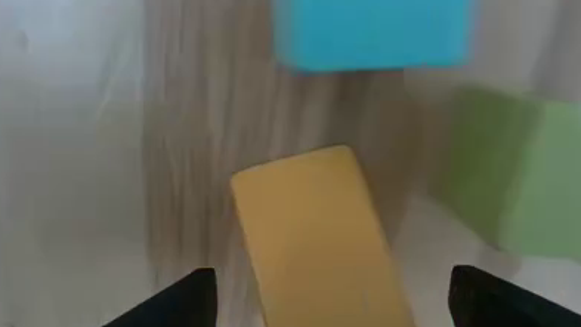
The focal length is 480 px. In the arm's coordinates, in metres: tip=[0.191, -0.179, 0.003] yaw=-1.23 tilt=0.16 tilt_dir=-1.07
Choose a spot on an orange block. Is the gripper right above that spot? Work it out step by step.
Orange block: at (330, 290)
Going straight down, the gripper lands at: (334, 289)
Gap right in the image ≈ -0.005 m
Gap up in the image ≈ 0.008 m
Image right, in the arm's axes = (cos(yaw), sin(yaw)) = (cos(-1.23), sin(-1.23)) = (0.334, -0.942)
Image up, in the arm's axes = (-sin(yaw), cos(yaw)) = (0.942, 0.334)
Move = gap right * image right + gap up * image up = -0.005 * (0.334, -0.942) + 0.008 * (0.942, 0.334) = (0.006, 0.007) m
Target = tip + move = (0.191, -0.179) + (0.006, 0.007) = (0.197, -0.172) m
Distance to move = sqrt(0.006^2 + 0.007^2) = 0.009 m
Lined up (within 0.02 m)? 0.009 < 0.02, so yes
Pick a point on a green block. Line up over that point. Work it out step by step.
Green block: at (552, 179)
Going straight down, the gripper lands at: (334, 289)
Gap right in the image ≈ 0.038 m
Gap up in the image ≈ 0.029 m
Image right, in the arm's axes = (cos(yaw), sin(yaw)) = (cos(-1.23), sin(-1.23)) = (0.334, -0.942)
Image up, in the arm's axes = (-sin(yaw), cos(yaw)) = (0.942, 0.334)
Move = gap right * image right + gap up * image up = 0.038 * (0.334, -0.942) + 0.029 * (0.942, 0.334) = (0.040, -0.026) m
Target = tip + move = (0.191, -0.179) + (0.040, -0.026) = (0.231, -0.205) m
Distance to move = sqrt(0.040^2 + (-0.026)^2) = 0.048 m
Already lined up (within 0.02 m)? 0.048 >= 0.02, so no
